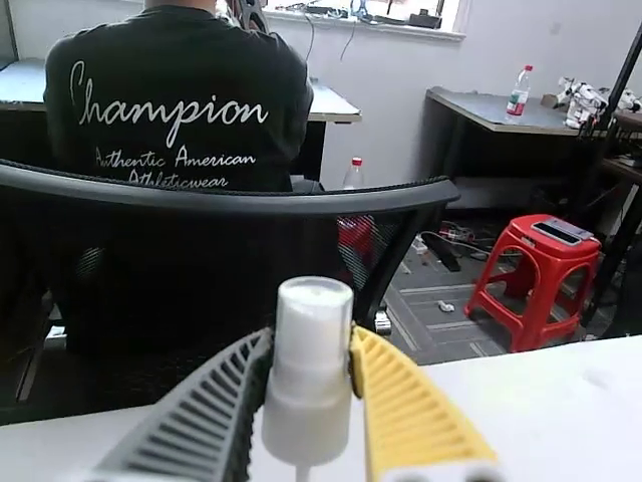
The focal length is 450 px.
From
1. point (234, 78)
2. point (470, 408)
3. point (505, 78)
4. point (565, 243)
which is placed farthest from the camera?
point (505, 78)

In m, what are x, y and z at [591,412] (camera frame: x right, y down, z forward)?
(0.273, 0.169, 0.458)

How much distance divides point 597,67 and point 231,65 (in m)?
2.198

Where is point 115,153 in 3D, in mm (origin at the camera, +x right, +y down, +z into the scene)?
(-287, -128, 639)

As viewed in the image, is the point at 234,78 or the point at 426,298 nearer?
the point at 234,78

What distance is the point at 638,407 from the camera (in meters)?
0.467

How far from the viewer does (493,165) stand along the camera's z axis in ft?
7.448

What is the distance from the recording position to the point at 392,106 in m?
2.083

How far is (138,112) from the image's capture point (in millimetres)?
617

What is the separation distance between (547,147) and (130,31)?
7.186 feet

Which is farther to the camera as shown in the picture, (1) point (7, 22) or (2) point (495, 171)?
(2) point (495, 171)

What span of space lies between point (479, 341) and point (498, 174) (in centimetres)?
112.6

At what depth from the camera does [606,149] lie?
152.9 centimetres

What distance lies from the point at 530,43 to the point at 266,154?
1.871 m

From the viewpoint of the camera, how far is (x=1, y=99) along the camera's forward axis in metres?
1.212

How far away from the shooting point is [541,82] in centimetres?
215.4

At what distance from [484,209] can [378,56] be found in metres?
0.956

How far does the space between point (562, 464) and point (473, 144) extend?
6.484 feet

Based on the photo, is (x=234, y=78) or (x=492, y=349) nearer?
(x=234, y=78)

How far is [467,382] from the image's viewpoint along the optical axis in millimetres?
481

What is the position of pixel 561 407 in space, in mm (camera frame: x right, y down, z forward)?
(244, 165, 461)

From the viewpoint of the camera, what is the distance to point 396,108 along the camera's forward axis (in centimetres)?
209.2

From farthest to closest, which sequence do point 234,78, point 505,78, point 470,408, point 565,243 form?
point 505,78 > point 565,243 > point 234,78 > point 470,408
